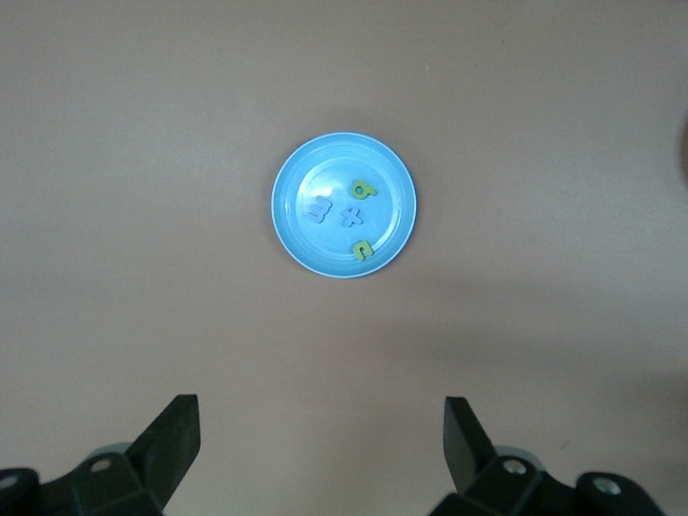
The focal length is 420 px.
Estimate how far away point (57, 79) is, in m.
0.579
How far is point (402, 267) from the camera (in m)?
0.607
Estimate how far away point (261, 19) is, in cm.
56.9
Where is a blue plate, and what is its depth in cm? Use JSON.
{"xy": [310, 173], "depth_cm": 58.3}
